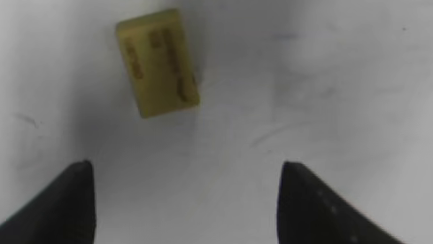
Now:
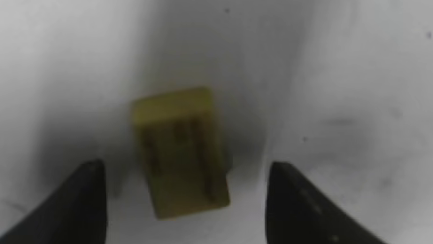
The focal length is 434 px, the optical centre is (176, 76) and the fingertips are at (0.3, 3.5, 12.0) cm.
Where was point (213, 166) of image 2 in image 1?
[183, 69]
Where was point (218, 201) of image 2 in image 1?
[189, 101]
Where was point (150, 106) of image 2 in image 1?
[130, 22]
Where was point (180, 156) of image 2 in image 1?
[155, 58]
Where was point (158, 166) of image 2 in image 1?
[139, 70]
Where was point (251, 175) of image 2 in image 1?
[215, 79]
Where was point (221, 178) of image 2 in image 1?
[191, 80]
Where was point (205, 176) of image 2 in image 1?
[177, 77]
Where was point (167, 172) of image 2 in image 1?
[146, 74]
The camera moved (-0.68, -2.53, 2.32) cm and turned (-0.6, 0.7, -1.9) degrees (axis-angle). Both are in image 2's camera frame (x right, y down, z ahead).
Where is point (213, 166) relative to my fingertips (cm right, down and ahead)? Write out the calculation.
In image 1: (183, 69)
Lens distortion: small
With the camera's turn undone = (183, 69) rotated by (0.6, -0.7, 1.9) degrees = (178, 65)
Shift in y = 65 - 166 = -101 px
Pixels from centre = 65 - 76 = -11 px
Depth = (focal length * move down - pixels from centre * move ahead) / shift = (434 * (-2.53) - (-11) * 2.32) / (-101) = (-1098.02 - (-25.52)) / (-101) = -1072.5 / (-101) = 10.6 cm
Right of the camera = (x - centre x) * depth / focal length = (213 - 176) * 10.6 / 434 = 0.9 cm
Down from the camera = (y - centre y) * depth / focal length = (166 - 76) * 10.6 / 434 = 2.2 cm
Offset = (right, down, depth) - fingertips = (0.9, 2.2, 10.6) - (0.3, 3.5, 12.0) = (0.6, -1.3, -1.4) cm
Is that point where the fingertips would close? maybe
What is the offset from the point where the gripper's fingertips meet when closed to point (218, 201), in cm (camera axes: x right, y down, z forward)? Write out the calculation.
In image 1: (189, 101)
Lens distortion: small
With the camera's turn undone = (189, 101) rotated by (0.6, -0.7, 1.9) degrees = (183, 97)
Shift in y = 97 - 201 = -104 px
Pixels from centre = 97 - 76 = 21 px
Depth = (focal length * move down - pixels from centre * move ahead) / shift = (434 * (-2.53) - 21 * 2.32) / (-104) = (-1098.02 - 48.72) / (-104) = -1146.74 / (-104) = 11.0 cm
Right of the camera = (x - centre x) * depth / focal length = (218 - 176) * 11.0 / 434 = 1.1 cm
Down from the camera = (y - centre y) * depth / focal length = (201 - 76) * 11.0 / 434 = 3.2 cm
Offset = (right, down, depth) - fingertips = (1.1, 3.2, 11.0) - (0.3, 3.5, 12.0) = (0.8, -0.3, -1.0) cm
Is that point where the fingertips would close? yes
